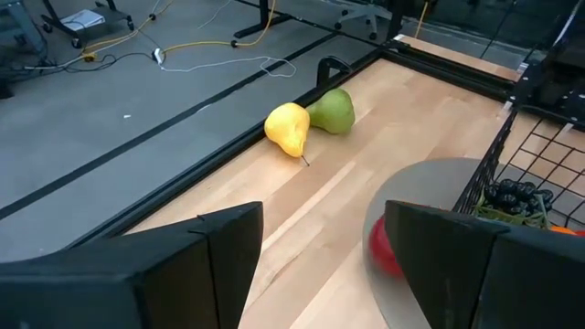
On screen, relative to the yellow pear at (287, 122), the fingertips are lower.
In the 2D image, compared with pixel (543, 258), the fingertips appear higher.
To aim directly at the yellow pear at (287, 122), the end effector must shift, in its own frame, down.
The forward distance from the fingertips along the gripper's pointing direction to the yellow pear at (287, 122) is 0.41 m.
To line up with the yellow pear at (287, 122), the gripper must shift left.
